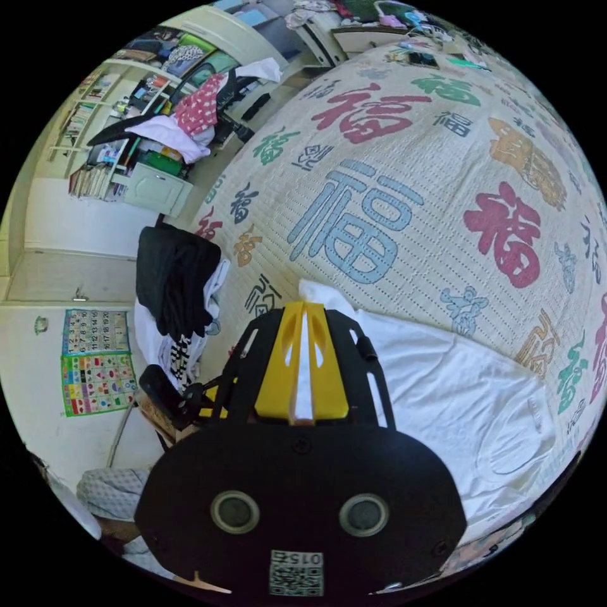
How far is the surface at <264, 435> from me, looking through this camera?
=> Judging by eye, the surface at <264, 435> is 1.8 inches from the camera.
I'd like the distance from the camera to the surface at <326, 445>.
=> Along the camera's viewing axis, the surface at <326, 445> is 1.8 inches out.
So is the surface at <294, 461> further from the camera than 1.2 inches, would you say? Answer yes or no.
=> Yes.
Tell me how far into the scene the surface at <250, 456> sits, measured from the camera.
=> The distance from the camera to the surface at <250, 456> comes out to 1.6 inches.
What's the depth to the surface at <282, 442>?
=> The surface at <282, 442> lies at roughly 1.8 inches from the camera.
